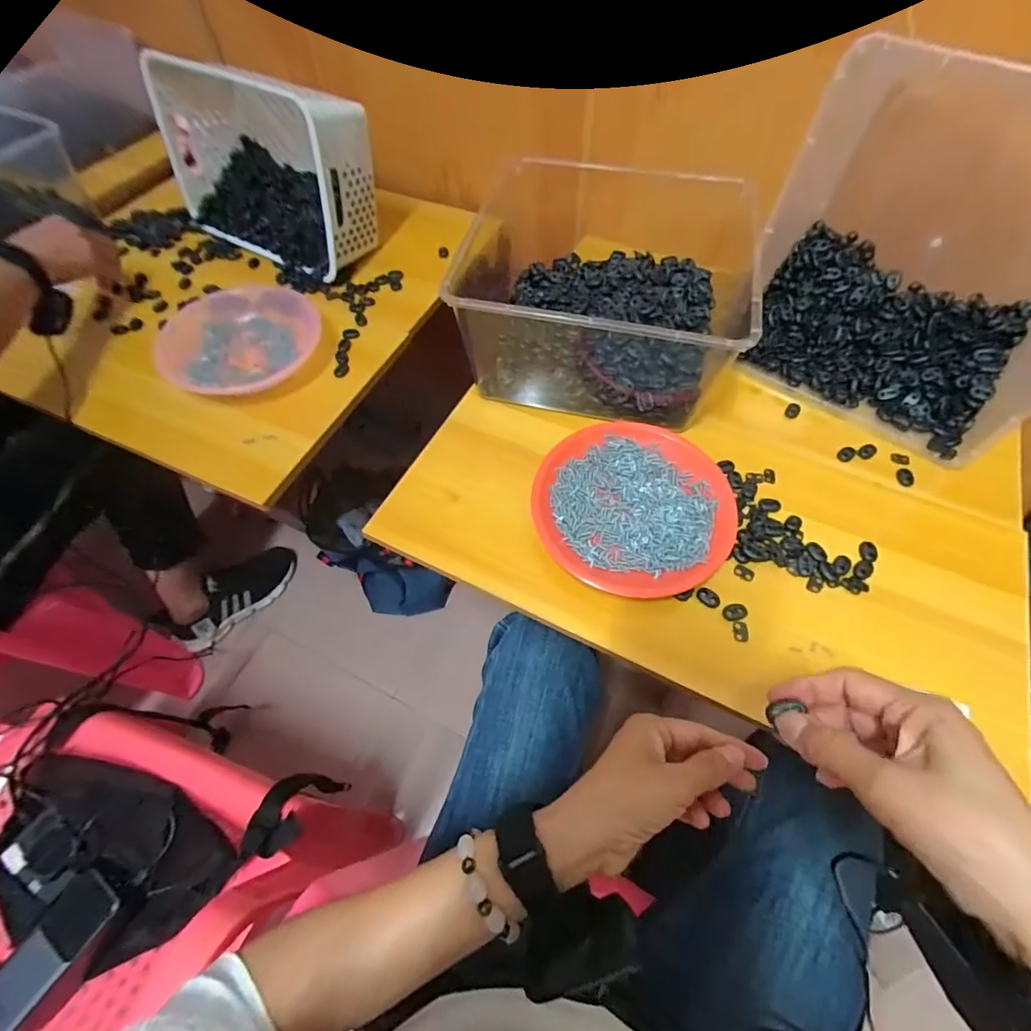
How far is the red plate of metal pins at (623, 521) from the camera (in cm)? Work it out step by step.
Opposite edges: (531, 510), (737, 510)
Physical size ~ 21.0 cm
Size in the image = 737 - 531 = 206 px
Focal length ~ 490 px
Distance from the camera = focal length * physical size / size in the image = 490 * 21.0 / 206 = 50.0 cm
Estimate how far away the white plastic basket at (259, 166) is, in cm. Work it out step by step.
Opposite edges: (142, 51), (376, 247)
Physical size ~ 42.7 cm
Size in the image = sqrt((376 - 142)**2 + (247 - 51)**2) = 305 px
Distance from the camera = focal length * physical size / size in the image = 490 * 42.7 / 305 = 68.6 cm
